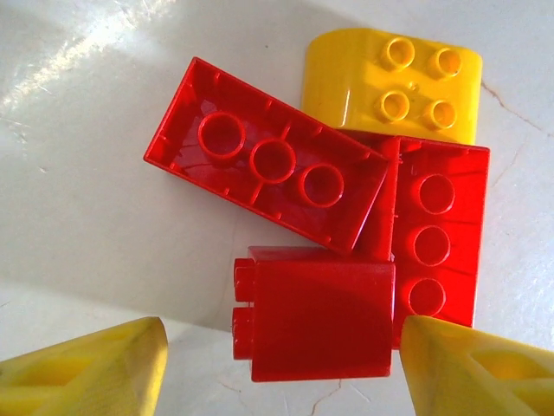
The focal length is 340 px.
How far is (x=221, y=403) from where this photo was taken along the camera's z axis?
11.7 cm

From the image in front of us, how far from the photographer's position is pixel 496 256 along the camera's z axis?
0.437ft

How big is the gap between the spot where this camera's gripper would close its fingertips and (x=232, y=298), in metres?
0.029

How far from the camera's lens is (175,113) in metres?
0.093

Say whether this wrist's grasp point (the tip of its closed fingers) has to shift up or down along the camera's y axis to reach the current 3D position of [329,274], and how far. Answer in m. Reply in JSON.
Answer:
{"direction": "up", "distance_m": 0.017}

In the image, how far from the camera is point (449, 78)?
0.343 feet

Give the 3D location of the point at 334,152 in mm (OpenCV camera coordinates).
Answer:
(17, -16, 101)

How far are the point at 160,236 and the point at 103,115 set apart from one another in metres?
0.043

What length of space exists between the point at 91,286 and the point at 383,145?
103mm

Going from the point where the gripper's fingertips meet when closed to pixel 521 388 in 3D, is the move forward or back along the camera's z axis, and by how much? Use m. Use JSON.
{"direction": "back", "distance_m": 0.036}

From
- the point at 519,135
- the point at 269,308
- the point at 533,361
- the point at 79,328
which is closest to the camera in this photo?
the point at 533,361

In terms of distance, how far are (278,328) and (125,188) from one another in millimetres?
66

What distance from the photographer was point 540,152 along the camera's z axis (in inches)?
5.34

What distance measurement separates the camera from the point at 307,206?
99 mm

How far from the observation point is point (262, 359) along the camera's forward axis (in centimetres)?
8.7

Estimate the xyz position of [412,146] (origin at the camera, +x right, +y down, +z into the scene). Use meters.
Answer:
(0.041, -0.019, 0.104)

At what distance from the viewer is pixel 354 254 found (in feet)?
0.335

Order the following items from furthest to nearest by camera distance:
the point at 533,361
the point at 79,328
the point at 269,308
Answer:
the point at 79,328
the point at 269,308
the point at 533,361

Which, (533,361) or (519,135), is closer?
(533,361)

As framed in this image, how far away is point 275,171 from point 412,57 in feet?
0.177

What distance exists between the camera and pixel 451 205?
10.4 centimetres

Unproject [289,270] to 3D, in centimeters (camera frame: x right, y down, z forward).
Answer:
(0.3, 1.6, 8.8)

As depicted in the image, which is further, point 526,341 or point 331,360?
point 526,341

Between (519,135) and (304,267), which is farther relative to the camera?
(519,135)

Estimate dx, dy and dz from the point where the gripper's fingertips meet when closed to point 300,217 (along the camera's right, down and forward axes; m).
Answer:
(0.005, -0.032, 0.007)

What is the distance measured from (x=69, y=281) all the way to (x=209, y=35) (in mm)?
93

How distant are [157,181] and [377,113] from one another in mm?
73
